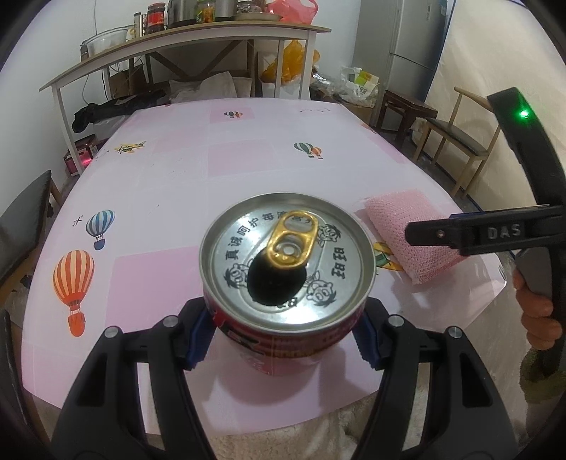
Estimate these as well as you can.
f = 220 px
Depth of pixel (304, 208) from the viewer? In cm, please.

9.1 centimeters

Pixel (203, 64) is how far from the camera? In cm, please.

124.6 centimeters

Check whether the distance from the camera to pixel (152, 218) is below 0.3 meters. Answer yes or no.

yes

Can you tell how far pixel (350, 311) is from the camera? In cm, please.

6.0 centimeters

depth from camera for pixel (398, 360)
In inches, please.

2.0 inches

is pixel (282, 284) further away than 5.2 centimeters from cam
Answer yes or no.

yes

